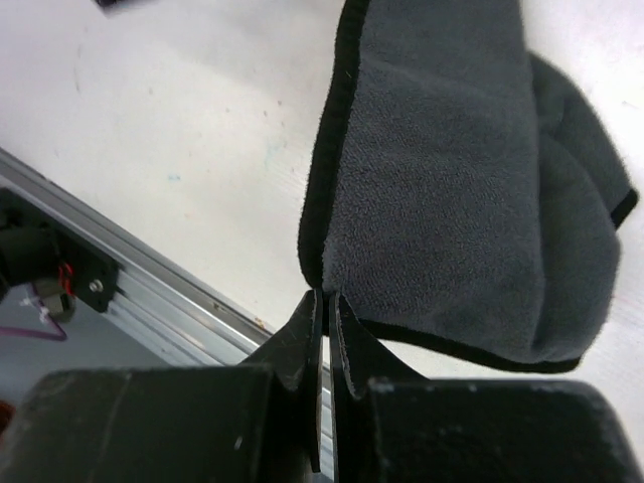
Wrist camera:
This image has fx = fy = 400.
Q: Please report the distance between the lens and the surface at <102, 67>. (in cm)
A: 37.2
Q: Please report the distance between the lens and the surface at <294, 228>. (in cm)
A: 33.4
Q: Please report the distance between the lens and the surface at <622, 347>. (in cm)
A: 25.9
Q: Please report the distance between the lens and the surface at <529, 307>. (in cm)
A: 18.5
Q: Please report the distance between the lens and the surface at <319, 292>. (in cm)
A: 13.4
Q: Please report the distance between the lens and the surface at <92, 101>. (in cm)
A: 38.8
